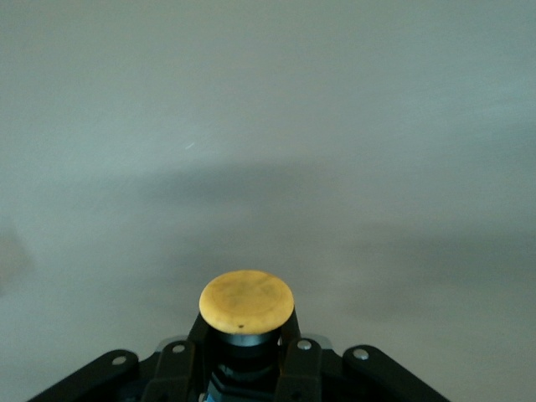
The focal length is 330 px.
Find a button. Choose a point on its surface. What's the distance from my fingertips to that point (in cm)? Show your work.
Where the fingertips would meet: at (248, 320), depth ≈ 16.4 cm
Button: at (245, 301), depth ≈ 13.3 cm
Forward = object depth − fingertip depth = 13.3 − 16.4 = -3.1 cm
Right of the fingertips ≈ 0.1 cm
Down from the fingertips ≈ -1.9 cm
Total distance = √(forward² + right² + down²) = √((-3.1)² + 0.1² + (-1.9)²) = 3.6 cm
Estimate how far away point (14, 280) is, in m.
0.340
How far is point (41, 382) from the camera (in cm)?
35.9
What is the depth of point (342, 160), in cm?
24.8
